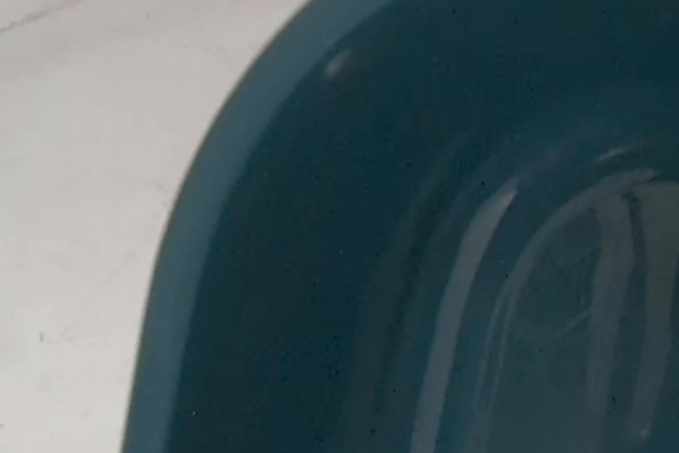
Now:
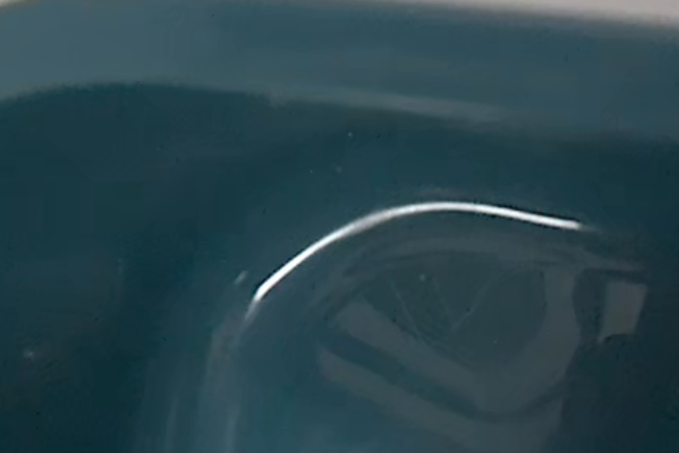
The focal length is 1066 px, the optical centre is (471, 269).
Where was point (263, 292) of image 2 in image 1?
[501, 213]
